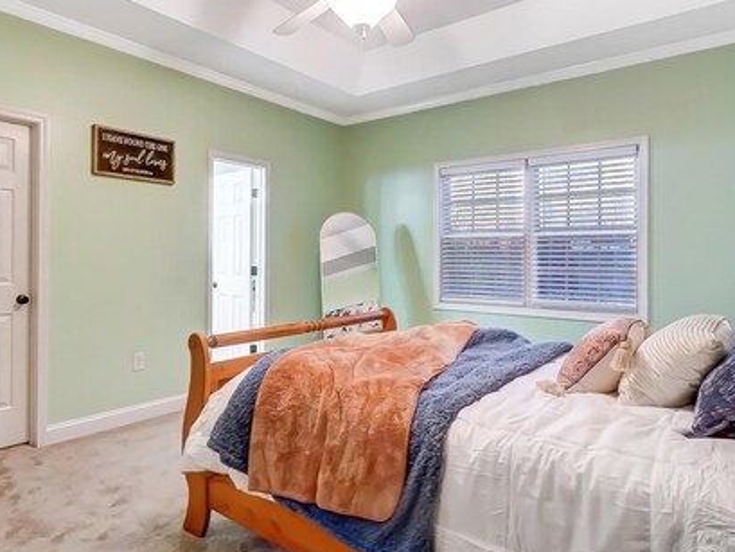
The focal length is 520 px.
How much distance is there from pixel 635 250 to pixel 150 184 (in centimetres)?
349

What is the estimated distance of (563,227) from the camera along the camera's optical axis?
4204mm

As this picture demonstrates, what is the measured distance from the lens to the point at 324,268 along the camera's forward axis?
475 cm

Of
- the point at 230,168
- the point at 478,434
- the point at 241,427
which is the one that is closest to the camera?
the point at 478,434

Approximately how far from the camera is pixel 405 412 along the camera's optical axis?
1630 millimetres

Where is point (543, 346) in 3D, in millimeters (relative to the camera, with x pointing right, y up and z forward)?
(800, -319, 2527)

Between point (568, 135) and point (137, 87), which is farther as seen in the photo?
point (568, 135)

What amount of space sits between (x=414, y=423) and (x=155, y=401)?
2647 mm

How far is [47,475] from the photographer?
8.49 ft

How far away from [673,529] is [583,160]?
3333 mm

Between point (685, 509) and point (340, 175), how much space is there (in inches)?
174

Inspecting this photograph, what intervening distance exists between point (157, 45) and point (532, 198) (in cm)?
307

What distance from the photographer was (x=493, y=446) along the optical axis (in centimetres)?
148

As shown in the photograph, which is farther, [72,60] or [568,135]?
[568,135]

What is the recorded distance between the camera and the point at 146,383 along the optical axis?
355 cm

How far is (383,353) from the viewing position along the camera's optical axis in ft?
7.01

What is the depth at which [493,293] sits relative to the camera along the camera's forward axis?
14.9ft

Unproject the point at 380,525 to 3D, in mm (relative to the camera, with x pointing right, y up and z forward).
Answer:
(28, -732, 1568)

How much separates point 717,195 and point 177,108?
3.74m

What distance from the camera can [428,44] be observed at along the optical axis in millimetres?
4036

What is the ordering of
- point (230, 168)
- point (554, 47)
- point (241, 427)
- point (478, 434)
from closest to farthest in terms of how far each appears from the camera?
point (478, 434) < point (241, 427) < point (554, 47) < point (230, 168)

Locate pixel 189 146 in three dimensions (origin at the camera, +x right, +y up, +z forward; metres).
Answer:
(-1.36, 0.98, 3.74)

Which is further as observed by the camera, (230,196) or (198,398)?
(230,196)
